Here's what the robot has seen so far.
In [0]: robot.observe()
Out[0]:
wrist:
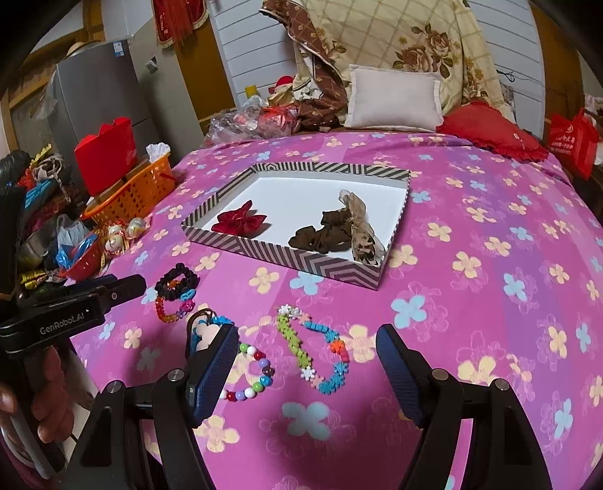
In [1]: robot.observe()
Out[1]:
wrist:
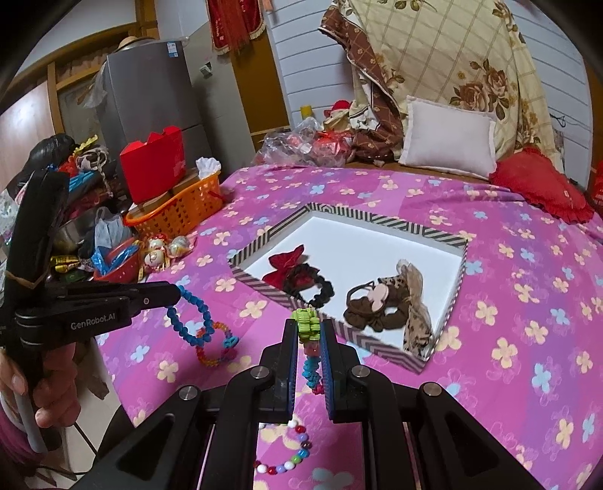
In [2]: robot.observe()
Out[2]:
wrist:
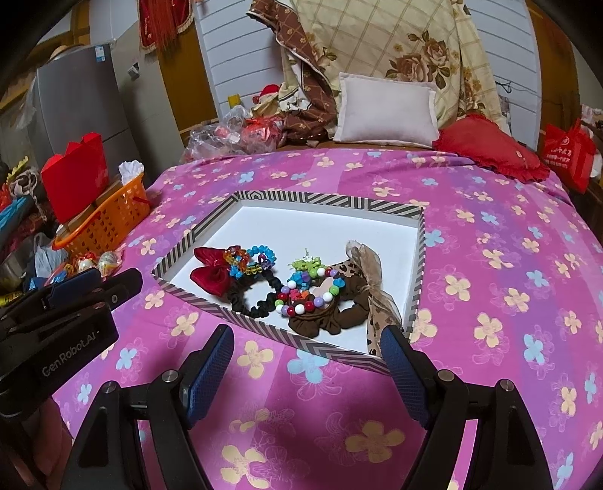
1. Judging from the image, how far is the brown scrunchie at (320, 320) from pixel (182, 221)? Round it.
Somewhere around 0.40 m.
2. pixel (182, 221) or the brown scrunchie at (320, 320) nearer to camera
That would be the brown scrunchie at (320, 320).
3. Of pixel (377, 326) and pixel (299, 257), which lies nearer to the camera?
Pixel (377, 326).
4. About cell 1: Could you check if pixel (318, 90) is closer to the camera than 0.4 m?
No
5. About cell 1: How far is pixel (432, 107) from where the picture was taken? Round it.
About 0.71 m.
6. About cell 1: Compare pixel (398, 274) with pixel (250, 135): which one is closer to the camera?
Pixel (398, 274), I think.
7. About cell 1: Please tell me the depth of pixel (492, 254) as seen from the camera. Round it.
0.31 m or so.
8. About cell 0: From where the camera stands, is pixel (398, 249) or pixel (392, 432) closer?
The nearer one is pixel (392, 432).
